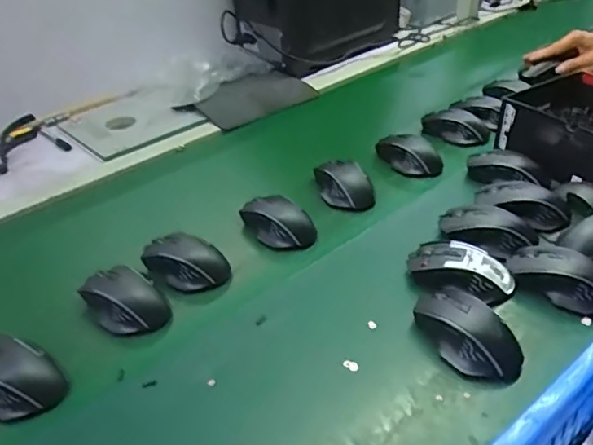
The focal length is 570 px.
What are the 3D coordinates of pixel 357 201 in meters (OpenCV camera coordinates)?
(0.086, -0.030, 0.807)

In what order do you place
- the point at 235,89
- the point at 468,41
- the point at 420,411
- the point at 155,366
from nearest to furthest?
the point at 420,411 → the point at 155,366 → the point at 235,89 → the point at 468,41

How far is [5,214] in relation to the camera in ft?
2.79

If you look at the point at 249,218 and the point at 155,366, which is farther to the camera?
the point at 249,218

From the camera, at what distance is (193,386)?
565mm

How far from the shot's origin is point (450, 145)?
94.6 cm

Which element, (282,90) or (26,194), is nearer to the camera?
(26,194)

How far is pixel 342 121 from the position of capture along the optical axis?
115.3 cm

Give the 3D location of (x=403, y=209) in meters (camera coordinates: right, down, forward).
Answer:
(0.145, -0.017, 0.767)

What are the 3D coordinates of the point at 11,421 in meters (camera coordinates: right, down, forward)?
(-0.274, 0.192, 0.546)

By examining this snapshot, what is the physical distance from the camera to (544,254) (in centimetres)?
63.9

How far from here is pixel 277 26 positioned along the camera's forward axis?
111.4 cm

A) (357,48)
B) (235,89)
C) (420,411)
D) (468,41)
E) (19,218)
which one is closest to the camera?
(420,411)

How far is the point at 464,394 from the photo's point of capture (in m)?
0.53

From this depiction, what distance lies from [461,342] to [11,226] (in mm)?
671

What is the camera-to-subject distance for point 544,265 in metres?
0.63

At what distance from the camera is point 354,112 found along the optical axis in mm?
1173

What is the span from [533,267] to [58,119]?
0.86 meters

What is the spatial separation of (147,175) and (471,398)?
63.5 cm

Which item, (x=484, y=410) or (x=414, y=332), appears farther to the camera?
(x=414, y=332)

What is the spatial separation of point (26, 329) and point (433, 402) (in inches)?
24.30

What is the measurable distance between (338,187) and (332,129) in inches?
14.14

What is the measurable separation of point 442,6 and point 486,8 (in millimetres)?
171
